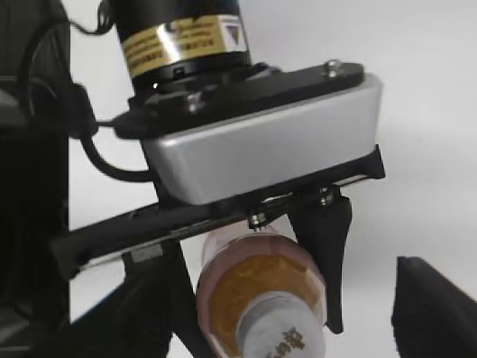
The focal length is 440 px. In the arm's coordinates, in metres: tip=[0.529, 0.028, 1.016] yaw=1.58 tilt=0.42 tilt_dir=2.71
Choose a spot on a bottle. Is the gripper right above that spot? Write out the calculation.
Bottle: pixel (261, 301)
Where the gripper would land: (249, 247)
Gap right in the image ≈ 0.000 m
Gap up in the image ≈ -0.014 m
Image right, in the arm's axes = (cos(yaw), sin(yaw)) = (cos(1.58), sin(1.58)) = (-0.009, 1.000)
Image up, in the arm's axes = (-sin(yaw), cos(yaw)) = (-1.000, -0.009)
Move = gap right × image right + gap up × image up = 0.000 × (-0.009, 1.000) + (-0.014) × (-1.000, -0.009) = (0.014, 0.000) m
Target = tip + move = (0.529, 0.028) + (0.014, 0.000) = (0.543, 0.028) m
Length of the move = √(0.014² + 0.000²) = 0.014 m
Lined up (within 0.02 m)? 0.014 < 0.02, so yes
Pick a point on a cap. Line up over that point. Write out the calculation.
Cap: pixel (279, 333)
Where the gripper would land: (249, 247)
Gap right in the image ≈ 0.004 m
Gap up in the image ≈ -0.021 m
Image right, in the arm's axes = (cos(yaw), sin(yaw)) = (cos(1.58), sin(1.58)) = (-0.009, 1.000)
Image up, in the arm's axes = (-sin(yaw), cos(yaw)) = (-1.000, -0.009)
Move = gap right × image right + gap up × image up = 0.004 × (-0.009, 1.000) + (-0.021) × (-1.000, -0.009) = (0.021, 0.004) m
Target = tip + move = (0.529, 0.028) + (0.021, 0.004) = (0.550, 0.032) m
Length of the move = √(0.021² + 0.004²) = 0.021 m
Lined up before the move (within 0.02 m)? 0.021 ≥ 0.02, so no
